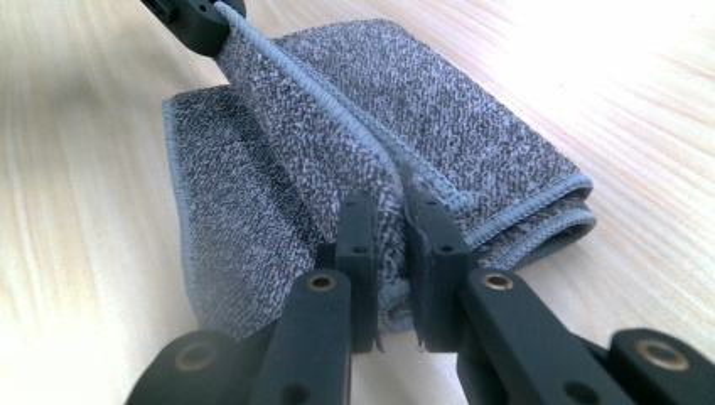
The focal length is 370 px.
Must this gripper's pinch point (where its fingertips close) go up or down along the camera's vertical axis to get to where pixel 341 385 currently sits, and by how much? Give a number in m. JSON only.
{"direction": "down", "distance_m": 0.017}

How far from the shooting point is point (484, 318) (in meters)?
0.061

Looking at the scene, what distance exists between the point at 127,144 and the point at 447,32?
0.199 meters

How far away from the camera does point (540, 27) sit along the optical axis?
8.82 inches

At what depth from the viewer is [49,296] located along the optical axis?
0.148 m

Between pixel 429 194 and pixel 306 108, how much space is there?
56mm

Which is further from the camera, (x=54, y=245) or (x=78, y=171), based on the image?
(x=78, y=171)

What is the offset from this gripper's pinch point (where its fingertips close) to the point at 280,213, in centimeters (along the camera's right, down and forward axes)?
(-3.8, -0.2, 2.9)

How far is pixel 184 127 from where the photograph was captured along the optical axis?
0.176 m

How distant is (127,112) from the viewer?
0.212 meters

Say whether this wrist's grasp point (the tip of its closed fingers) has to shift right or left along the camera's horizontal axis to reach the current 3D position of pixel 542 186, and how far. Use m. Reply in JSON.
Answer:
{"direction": "right", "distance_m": 0.046}

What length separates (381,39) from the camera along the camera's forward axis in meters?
0.187

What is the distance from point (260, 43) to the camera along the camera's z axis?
14.6 centimetres

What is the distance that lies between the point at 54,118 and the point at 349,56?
18.1 centimetres

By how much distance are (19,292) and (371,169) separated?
159 millimetres

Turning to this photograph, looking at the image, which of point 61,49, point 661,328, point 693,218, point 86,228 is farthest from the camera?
point 61,49

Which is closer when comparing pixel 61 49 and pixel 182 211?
pixel 182 211

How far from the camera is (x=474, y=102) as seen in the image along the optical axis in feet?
0.498

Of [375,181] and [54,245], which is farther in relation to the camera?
[54,245]

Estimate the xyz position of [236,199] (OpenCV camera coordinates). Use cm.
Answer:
(-4.9, -0.1, 15.1)

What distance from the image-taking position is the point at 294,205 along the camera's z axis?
143 mm

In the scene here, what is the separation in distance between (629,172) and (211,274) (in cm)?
17.5

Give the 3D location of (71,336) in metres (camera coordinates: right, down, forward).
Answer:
(-0.108, 0.051, 0.138)

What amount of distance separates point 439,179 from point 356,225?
4.0 cm

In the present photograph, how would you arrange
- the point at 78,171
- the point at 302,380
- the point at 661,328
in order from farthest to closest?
1. the point at 78,171
2. the point at 661,328
3. the point at 302,380

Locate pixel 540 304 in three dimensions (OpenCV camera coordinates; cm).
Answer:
(3.1, 1.8, 6.3)

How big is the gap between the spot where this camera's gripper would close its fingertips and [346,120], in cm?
3.4
